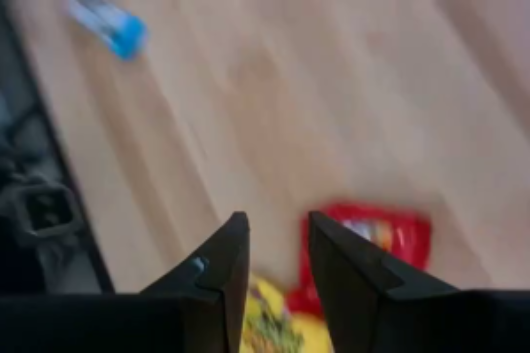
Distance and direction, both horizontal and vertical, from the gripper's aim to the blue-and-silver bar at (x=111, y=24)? Just 0.130 m to the left and 0.081 m up.
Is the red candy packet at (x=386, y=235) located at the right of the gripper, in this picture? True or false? true
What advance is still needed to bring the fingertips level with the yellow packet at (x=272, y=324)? Estimated 0.059 m.
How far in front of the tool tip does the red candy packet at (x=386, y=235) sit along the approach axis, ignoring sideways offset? About 0.053 m, forward only.
